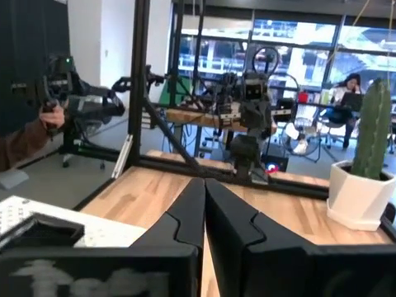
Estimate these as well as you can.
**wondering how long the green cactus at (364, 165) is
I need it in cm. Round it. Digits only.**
24

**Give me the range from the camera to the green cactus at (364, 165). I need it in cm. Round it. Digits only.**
66

